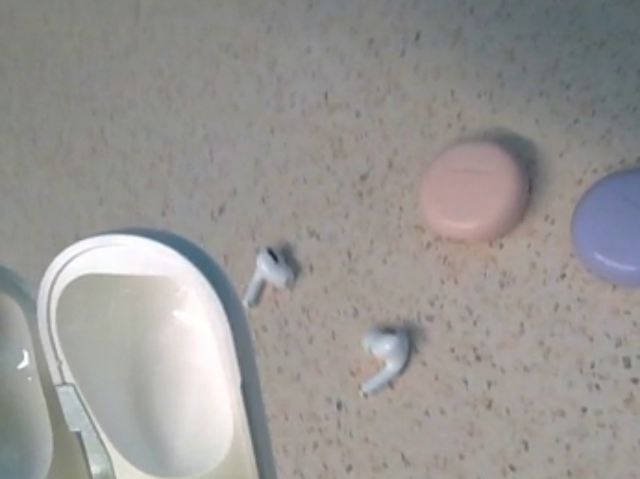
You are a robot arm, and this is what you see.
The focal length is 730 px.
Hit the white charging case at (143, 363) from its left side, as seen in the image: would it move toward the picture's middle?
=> Yes
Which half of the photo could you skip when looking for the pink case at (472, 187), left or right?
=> Left
